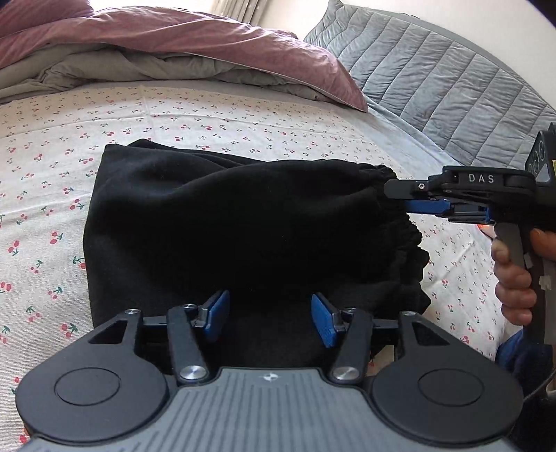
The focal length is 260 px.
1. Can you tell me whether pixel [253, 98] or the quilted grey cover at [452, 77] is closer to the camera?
pixel [253, 98]
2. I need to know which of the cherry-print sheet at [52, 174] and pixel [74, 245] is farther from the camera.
the cherry-print sheet at [52, 174]
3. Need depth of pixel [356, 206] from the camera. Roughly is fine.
173 millimeters
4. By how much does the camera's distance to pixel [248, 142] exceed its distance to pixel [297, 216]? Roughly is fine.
224 millimeters
